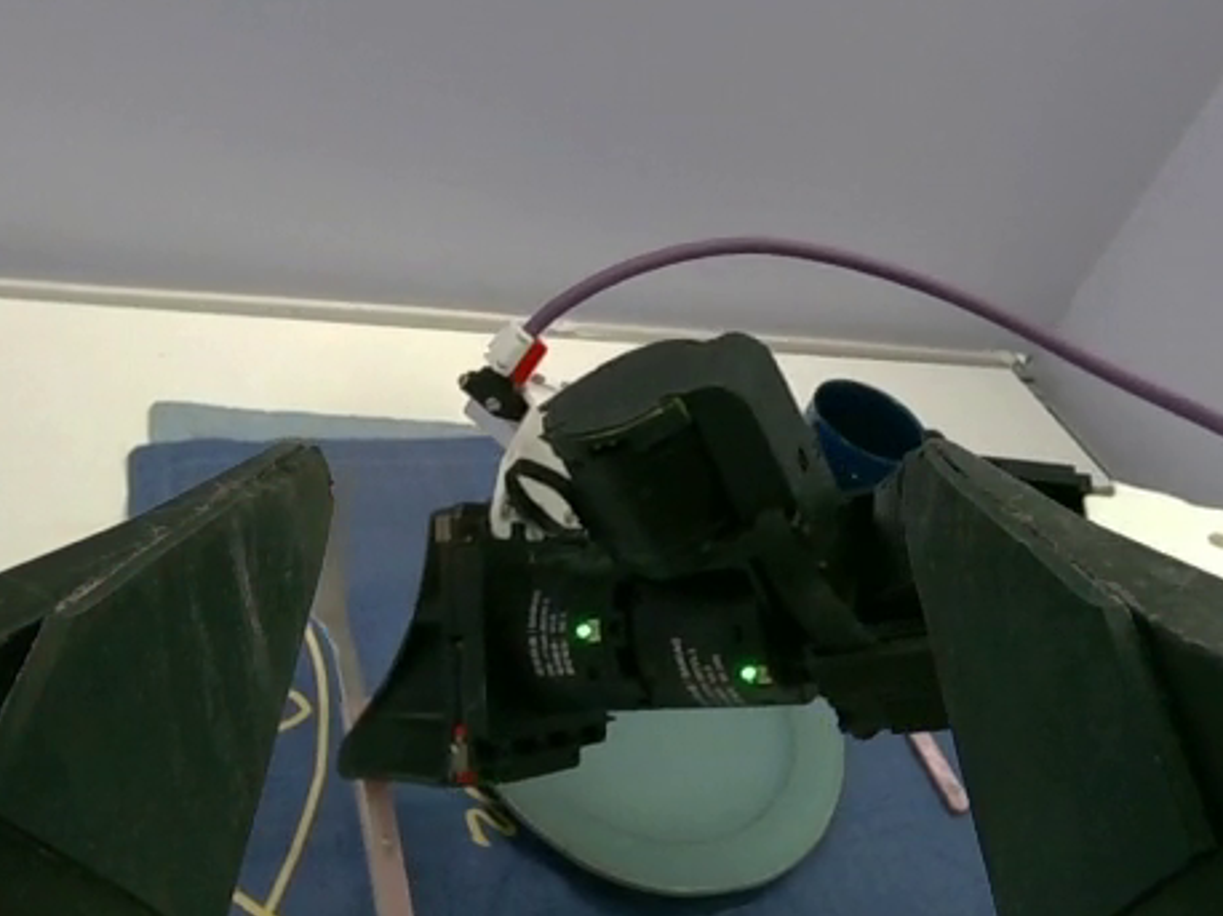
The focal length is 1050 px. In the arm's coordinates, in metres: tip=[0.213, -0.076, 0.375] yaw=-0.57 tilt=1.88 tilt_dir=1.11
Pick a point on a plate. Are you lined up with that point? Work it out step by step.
Plate: pixel (692, 802)
Where the gripper would land if it went straight down: below the image
Offset right in the image ≈ 0.146 m
Offset up in the image ≈ 0.204 m
Image right, in the arm's axes = (cos(yaw), sin(yaw)) = (cos(-0.57), sin(-0.57)) = (0.842, -0.540)
Image up, in the arm's axes = (-sin(yaw), cos(yaw)) = (0.540, 0.842)
Move = offset right × image right + offset up × image up = 0.146 × (0.842, -0.540) + 0.204 × (0.540, 0.842) = (0.233, 0.093) m
Goal = tip + move = (0.213, -0.076) + (0.233, 0.093) = (0.446, 0.017) m
Distance to move = √(0.233² + 0.093²) = 0.251 m
Lined up (within 0.02 m)? 0.251 ≥ 0.02, so no
